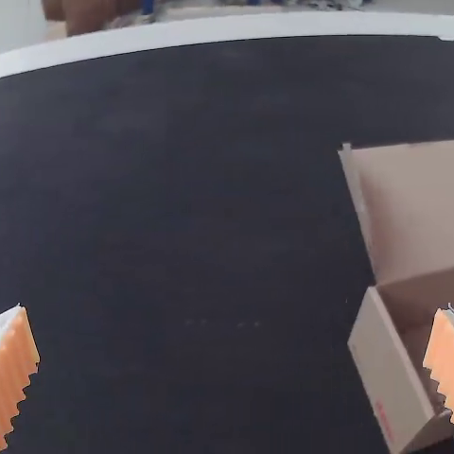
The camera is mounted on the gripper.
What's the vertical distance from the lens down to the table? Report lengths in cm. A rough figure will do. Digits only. 40
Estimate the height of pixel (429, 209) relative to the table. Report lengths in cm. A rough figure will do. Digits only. 11
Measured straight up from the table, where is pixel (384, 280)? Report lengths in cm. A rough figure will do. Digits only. 9
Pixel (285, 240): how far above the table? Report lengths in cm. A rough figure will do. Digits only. 0
